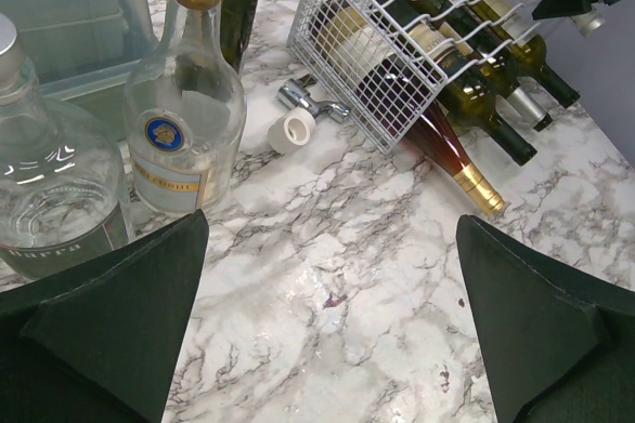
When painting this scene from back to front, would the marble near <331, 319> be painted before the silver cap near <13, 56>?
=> yes
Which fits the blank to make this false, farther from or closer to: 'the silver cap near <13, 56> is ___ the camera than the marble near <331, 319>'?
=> farther from
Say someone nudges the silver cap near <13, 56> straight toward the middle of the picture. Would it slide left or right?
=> right
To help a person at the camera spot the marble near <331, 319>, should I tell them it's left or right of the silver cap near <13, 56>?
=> right
